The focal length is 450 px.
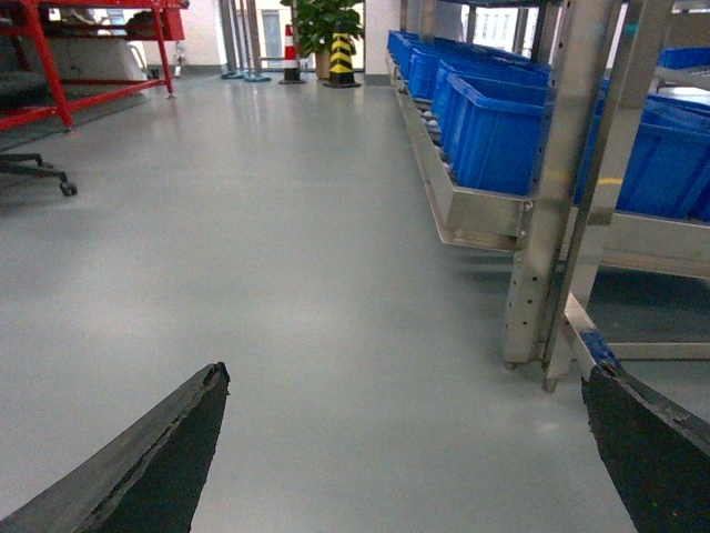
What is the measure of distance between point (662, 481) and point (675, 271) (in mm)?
953

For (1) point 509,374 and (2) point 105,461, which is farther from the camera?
(1) point 509,374

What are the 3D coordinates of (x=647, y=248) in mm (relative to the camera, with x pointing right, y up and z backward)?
(528, 54, -826)

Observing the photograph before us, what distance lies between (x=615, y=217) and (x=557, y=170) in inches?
7.20

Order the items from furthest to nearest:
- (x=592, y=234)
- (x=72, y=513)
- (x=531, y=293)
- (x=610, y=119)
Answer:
(x=531, y=293) > (x=592, y=234) > (x=610, y=119) > (x=72, y=513)

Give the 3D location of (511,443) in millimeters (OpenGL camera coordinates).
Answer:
(255, -287, -764)

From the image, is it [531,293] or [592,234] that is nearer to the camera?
[592,234]

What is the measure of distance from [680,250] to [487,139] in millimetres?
424

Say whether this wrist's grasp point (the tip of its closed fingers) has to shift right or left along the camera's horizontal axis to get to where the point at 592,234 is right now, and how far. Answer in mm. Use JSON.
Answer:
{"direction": "right", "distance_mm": 349}

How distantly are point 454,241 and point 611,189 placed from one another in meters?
0.28

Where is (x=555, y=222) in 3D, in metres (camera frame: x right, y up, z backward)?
(0.319, 0.090, -0.740)

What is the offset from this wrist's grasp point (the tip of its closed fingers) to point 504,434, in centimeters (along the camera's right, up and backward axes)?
(23.7, -25.3, -67.7)

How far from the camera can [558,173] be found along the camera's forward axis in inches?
27.52

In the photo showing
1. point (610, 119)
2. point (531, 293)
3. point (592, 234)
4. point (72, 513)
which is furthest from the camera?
point (531, 293)

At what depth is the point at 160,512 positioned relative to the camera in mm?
77

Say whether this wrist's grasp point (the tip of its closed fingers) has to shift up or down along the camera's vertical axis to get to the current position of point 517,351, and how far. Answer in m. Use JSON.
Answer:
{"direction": "down", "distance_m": 0.126}

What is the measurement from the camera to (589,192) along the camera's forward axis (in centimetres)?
67.3

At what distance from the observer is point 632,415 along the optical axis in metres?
0.08

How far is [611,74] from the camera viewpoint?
62.8cm

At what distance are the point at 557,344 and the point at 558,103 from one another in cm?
40.8

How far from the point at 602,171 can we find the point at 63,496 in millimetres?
722

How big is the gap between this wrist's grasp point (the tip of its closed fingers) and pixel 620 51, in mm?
679

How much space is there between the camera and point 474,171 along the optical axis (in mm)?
816

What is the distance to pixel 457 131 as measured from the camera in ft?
2.98

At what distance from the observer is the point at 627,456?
8.6 centimetres

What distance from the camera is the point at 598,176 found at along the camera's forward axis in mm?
649
